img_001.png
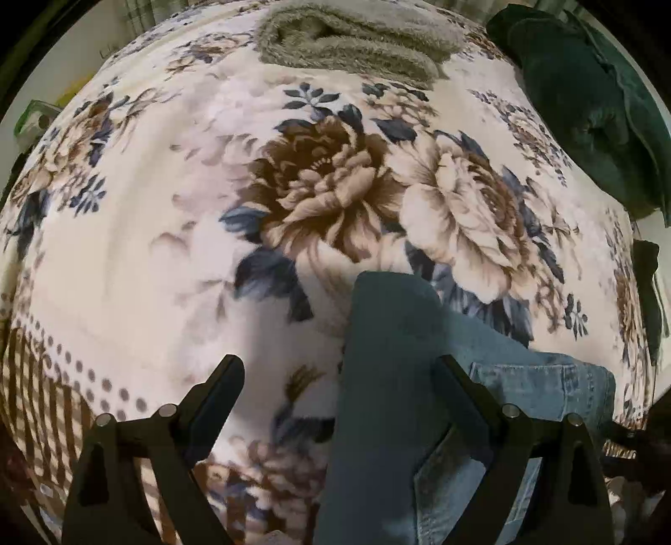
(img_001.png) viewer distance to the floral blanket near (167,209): 6.9 in.
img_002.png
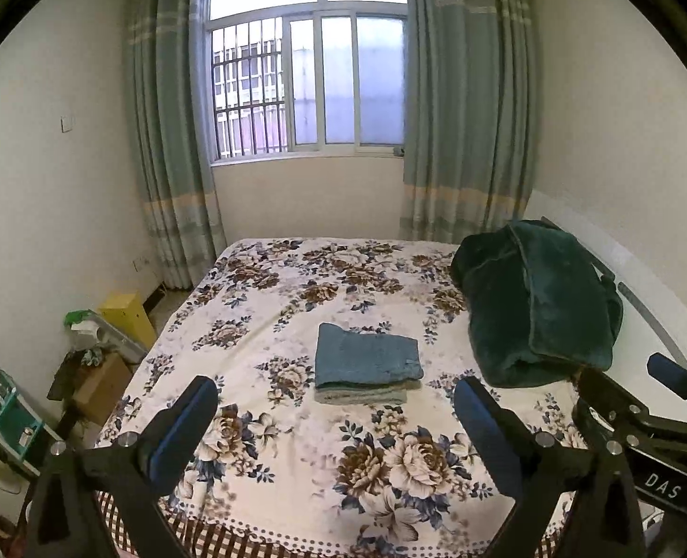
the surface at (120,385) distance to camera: 47.7 in.
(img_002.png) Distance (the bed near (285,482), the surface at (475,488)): 19.5 in.
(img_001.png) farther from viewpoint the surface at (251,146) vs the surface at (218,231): The surface at (251,146).
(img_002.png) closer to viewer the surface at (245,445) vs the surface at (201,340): The surface at (245,445).
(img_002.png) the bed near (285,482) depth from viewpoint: 22.8 in.
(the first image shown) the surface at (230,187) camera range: 7.4 in.
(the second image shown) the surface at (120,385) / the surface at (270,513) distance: 51.9 in.
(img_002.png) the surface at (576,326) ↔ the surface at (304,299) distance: 42.0 in.
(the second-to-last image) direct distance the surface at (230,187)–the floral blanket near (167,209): 2.2 in.
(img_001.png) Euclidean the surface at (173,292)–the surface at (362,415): 6.1 in.
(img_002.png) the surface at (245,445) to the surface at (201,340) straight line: 19.9 in.
